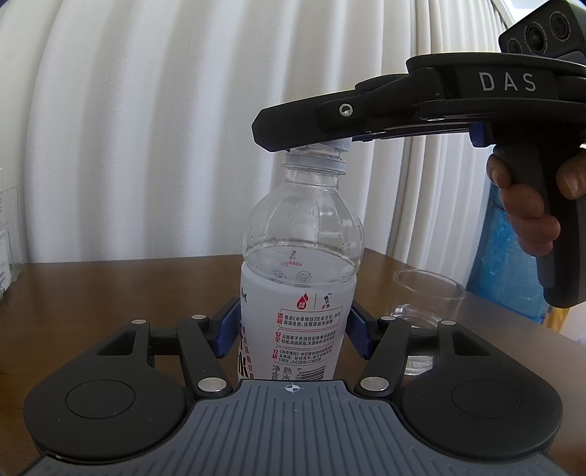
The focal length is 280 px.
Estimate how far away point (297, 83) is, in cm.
51.3
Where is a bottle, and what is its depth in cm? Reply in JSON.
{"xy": [304, 237], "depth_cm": 11.4}
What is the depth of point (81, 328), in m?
0.21
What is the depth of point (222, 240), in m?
0.53
